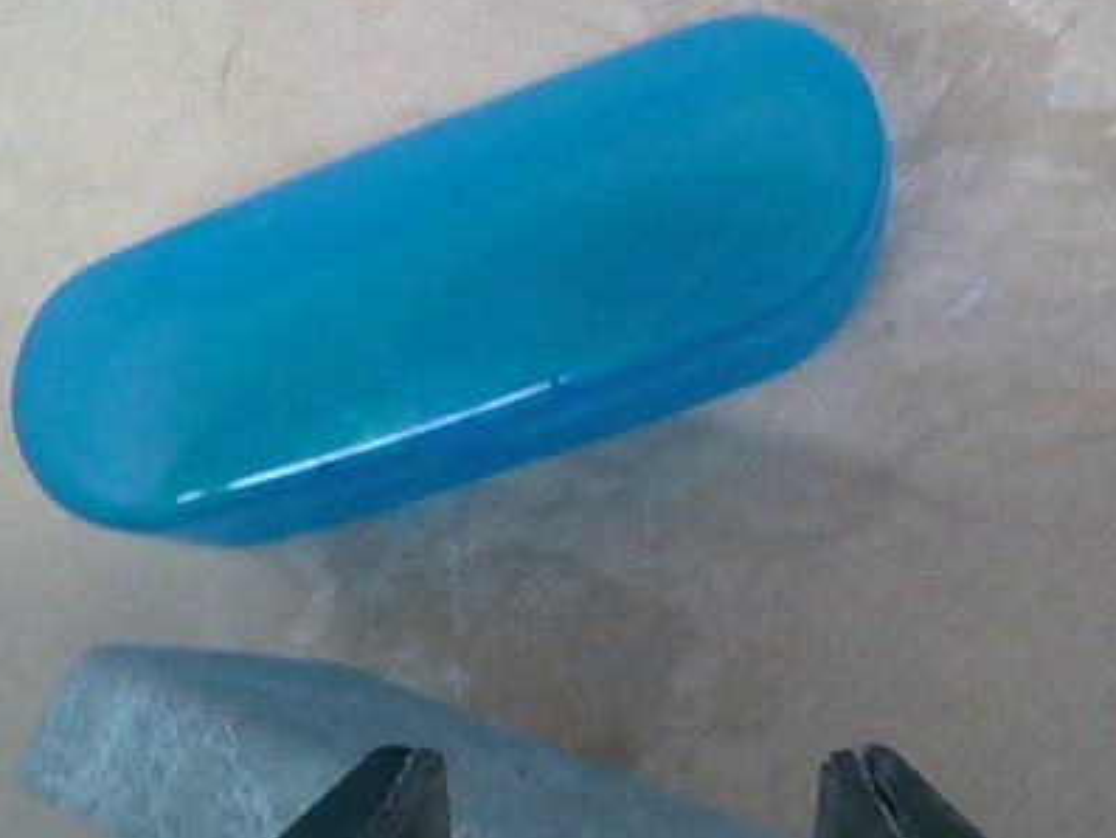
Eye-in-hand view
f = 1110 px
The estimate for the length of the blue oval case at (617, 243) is one hundred fifty-six millimetres.
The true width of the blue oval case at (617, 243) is fifty-nine millimetres.
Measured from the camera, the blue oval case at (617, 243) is one hundred seventy-three millimetres away.
